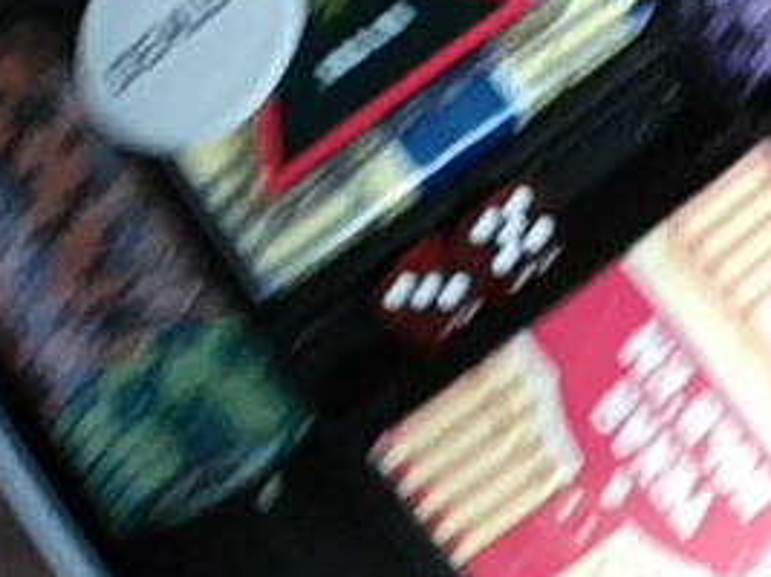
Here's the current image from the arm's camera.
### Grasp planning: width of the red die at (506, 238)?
It's about 1.8 centimetres across.

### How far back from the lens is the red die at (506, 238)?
17.9 centimetres, roughly.

